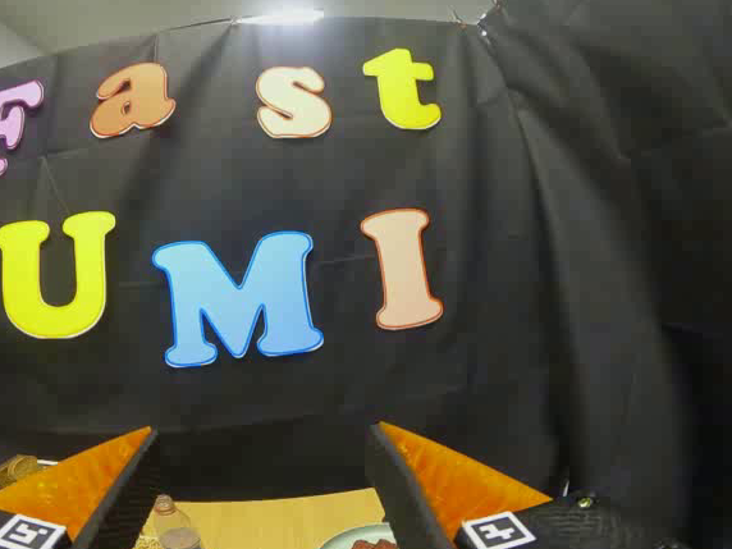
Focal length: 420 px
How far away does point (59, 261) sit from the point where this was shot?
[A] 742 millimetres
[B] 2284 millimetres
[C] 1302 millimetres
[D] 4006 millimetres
[A]

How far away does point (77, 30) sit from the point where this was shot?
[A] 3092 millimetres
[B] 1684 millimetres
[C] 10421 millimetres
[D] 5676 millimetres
[B]

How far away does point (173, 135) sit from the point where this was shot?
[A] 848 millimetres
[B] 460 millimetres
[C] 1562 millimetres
[A]

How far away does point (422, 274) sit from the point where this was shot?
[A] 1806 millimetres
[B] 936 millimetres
[B]

